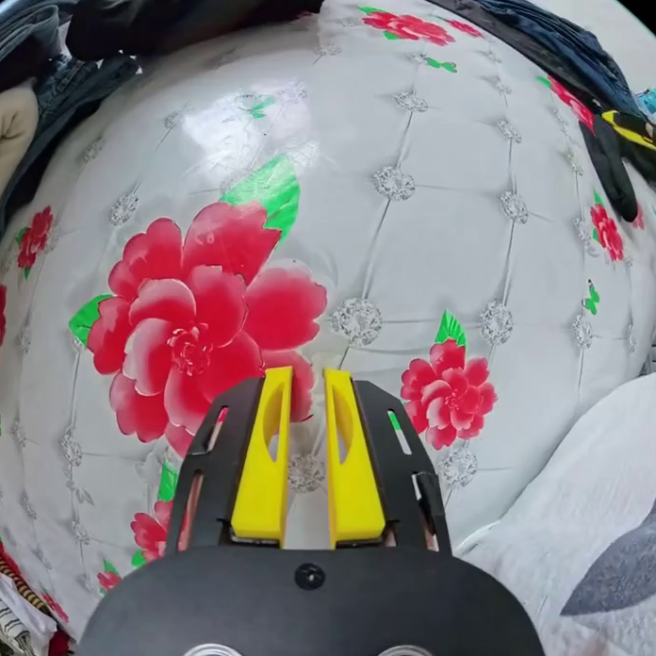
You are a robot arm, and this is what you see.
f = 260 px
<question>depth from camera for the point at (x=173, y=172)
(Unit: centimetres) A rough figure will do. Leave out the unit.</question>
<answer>19</answer>
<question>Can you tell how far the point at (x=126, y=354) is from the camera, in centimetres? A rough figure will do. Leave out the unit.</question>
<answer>17</answer>
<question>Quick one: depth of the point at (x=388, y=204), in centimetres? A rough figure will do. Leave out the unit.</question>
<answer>19</answer>
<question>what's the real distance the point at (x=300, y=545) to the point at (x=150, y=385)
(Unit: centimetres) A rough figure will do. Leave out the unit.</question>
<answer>17</answer>
